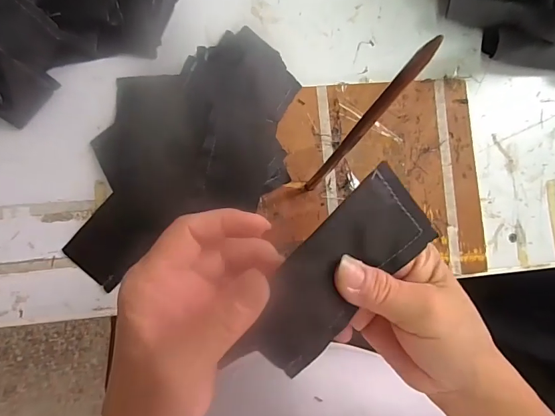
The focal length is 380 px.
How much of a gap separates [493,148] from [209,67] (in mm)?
272

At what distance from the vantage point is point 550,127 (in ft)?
1.212

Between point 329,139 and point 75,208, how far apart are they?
226mm

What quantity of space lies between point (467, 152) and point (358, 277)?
0.219 meters

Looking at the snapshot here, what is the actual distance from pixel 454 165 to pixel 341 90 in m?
0.123

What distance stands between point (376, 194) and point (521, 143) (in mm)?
250

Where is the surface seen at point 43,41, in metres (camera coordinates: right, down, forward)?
(-0.188, -0.134, 0.307)

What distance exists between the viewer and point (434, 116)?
34.7cm

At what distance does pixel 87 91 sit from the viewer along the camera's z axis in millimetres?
330

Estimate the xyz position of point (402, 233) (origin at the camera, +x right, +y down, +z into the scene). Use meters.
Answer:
(0.069, 0.014, 0.211)

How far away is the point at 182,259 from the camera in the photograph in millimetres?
182

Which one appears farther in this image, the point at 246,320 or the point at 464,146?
the point at 464,146

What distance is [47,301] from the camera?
1.037 ft

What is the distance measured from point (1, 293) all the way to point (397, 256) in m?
0.317

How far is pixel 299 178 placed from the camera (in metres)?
0.333

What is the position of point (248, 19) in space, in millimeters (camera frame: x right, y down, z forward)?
(-27, -173, 351)

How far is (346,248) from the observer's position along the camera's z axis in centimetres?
19.9

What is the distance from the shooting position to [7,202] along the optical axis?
322mm

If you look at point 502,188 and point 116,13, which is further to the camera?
point 502,188

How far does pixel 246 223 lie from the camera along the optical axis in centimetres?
19.2

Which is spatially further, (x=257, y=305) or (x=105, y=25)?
(x=105, y=25)

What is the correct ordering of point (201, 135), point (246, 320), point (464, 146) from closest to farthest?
1. point (246, 320)
2. point (201, 135)
3. point (464, 146)

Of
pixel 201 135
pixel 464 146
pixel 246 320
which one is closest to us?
pixel 246 320
